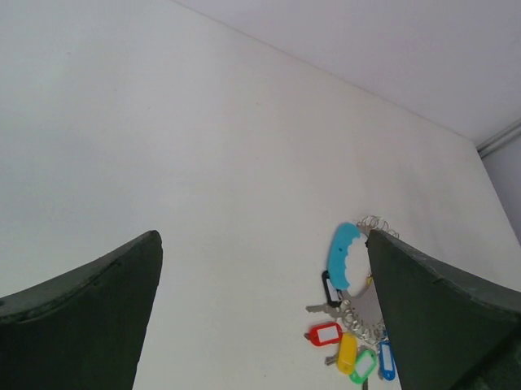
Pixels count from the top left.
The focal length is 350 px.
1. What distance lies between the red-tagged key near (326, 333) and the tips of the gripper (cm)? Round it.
Estimated at 31 cm.
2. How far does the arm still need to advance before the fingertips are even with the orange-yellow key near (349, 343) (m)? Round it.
0.05 m.
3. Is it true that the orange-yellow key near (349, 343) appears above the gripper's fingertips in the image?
No.
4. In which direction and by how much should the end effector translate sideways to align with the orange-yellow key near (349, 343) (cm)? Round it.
For the orange-yellow key near (349, 343): 10 cm to the right.
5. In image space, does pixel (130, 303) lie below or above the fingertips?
In the camera image, pixel (130, 303) is below the fingertips.
